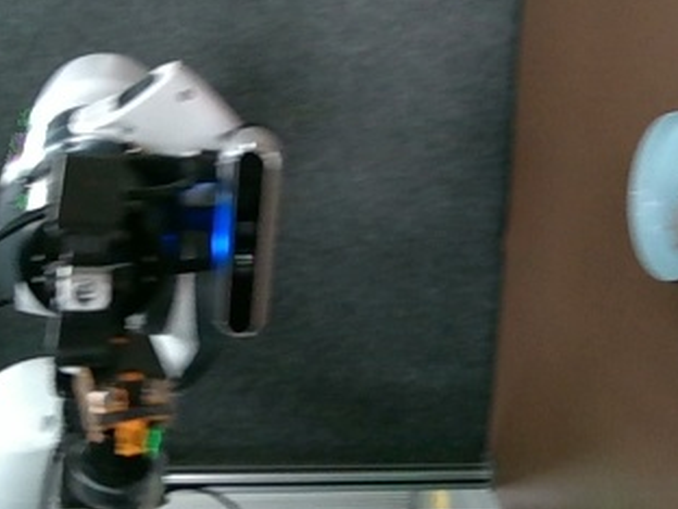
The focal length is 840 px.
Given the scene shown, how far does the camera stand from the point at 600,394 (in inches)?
44.94

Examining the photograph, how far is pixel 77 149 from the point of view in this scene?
43.8 centimetres

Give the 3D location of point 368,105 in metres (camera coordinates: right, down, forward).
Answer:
(0.055, -0.276, 1.550)

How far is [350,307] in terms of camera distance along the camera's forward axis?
64.38 inches

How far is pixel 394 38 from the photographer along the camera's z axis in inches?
59.99

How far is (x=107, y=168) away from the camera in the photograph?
417 millimetres

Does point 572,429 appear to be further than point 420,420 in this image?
No

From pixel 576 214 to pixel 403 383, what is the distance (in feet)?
1.923

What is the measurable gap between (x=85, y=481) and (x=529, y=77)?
3.841ft

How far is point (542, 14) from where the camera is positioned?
4.598 feet

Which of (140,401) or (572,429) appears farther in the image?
(572,429)

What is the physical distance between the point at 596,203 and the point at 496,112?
44.8 cm

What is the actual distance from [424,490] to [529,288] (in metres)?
0.491

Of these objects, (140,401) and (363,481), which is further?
(363,481)

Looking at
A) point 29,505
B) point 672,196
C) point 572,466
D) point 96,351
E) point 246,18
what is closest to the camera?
point 96,351

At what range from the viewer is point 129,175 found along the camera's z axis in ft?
1.380

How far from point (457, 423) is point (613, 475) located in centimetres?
61.7

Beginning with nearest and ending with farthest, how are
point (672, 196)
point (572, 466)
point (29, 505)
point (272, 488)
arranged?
point (29, 505)
point (672, 196)
point (572, 466)
point (272, 488)

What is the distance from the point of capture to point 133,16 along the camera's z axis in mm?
1506

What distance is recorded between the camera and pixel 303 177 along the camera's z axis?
1578mm

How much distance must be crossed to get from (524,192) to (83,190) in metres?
1.164

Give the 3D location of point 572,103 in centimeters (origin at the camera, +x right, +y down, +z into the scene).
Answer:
(35.4, -22.9, 125.7)

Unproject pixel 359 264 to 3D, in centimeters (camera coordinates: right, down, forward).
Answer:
(4.1, 1.8, 161.7)
